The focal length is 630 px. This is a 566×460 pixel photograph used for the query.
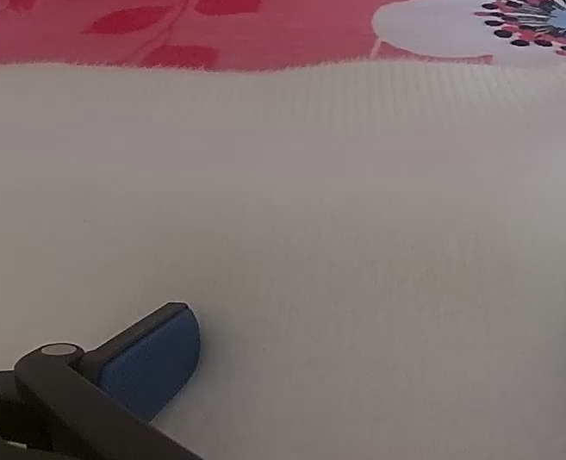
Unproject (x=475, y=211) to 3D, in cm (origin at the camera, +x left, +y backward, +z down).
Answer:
(-4.9, -16.2, -0.4)

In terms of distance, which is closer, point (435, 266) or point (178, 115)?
point (435, 266)

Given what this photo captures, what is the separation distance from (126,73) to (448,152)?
14.9 centimetres

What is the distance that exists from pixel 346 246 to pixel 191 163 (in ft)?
0.202

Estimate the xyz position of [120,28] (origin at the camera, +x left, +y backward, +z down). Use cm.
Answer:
(10.7, -38.8, -12.3)

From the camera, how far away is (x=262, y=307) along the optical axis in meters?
0.143

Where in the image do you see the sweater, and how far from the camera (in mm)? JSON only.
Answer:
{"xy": [329, 192], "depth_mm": 175}

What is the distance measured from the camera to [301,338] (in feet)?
0.445

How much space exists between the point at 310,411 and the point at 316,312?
1.03 inches

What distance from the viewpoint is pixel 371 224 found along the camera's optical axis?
16.2cm

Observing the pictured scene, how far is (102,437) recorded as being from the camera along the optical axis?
2.86 inches

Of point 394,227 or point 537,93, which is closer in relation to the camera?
point 394,227

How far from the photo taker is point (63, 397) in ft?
0.265

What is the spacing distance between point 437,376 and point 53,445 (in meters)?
0.075

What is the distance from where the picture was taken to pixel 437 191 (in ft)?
0.559

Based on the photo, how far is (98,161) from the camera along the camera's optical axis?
7.83 inches

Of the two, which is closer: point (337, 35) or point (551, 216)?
point (551, 216)

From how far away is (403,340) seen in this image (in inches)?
5.18
